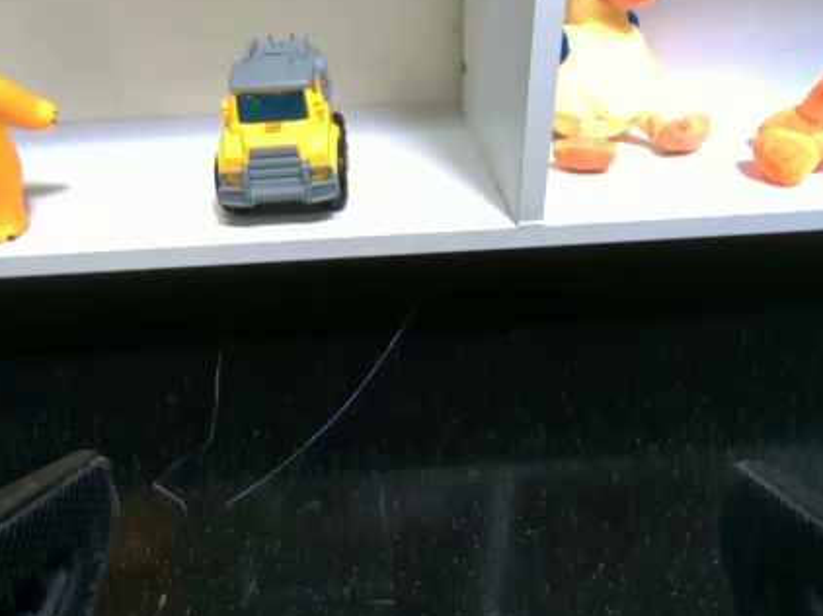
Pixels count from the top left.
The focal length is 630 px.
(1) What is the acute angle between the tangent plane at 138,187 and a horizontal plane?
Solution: Approx. 0 deg
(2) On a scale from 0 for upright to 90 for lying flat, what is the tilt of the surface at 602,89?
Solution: Approx. 17 deg
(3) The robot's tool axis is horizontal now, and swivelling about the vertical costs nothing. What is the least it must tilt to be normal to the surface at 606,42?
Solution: Approx. 37 deg
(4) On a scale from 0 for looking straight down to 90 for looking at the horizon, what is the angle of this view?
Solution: Approx. 54 deg
